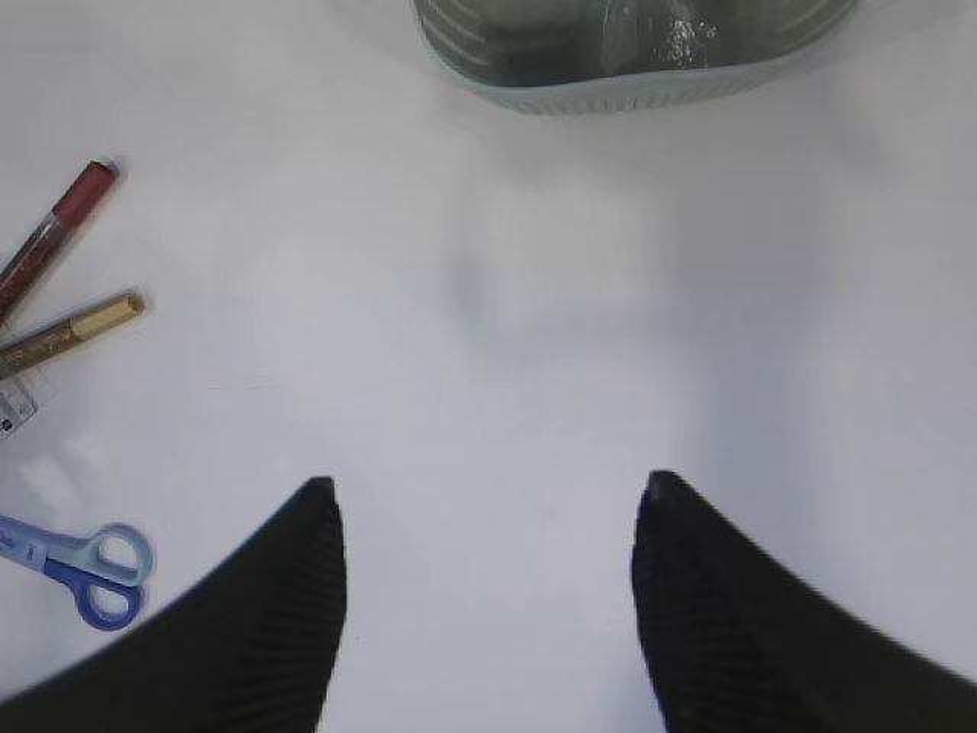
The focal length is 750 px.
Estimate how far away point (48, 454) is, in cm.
38.9
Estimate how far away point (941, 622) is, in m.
0.32
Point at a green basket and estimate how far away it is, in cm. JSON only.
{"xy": [641, 61], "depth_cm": 32.7}
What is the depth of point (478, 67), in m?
0.31
